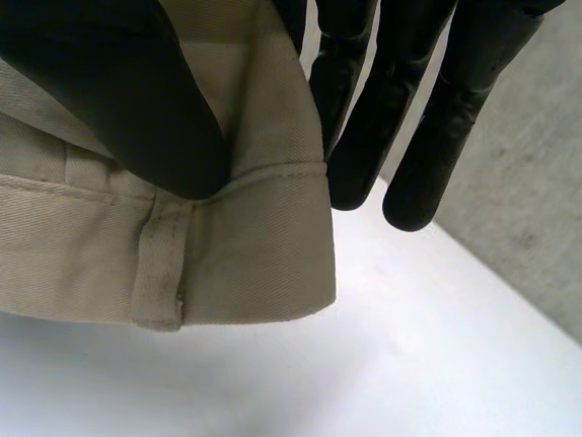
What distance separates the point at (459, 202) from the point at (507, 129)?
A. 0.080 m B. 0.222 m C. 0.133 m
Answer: C
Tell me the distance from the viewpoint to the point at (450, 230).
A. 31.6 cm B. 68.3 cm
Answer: B
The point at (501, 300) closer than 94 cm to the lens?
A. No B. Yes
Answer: B
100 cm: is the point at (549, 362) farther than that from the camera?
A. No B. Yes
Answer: A
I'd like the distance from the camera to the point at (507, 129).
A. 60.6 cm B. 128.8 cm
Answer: A
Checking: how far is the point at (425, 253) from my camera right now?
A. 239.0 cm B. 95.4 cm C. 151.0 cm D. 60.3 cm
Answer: D
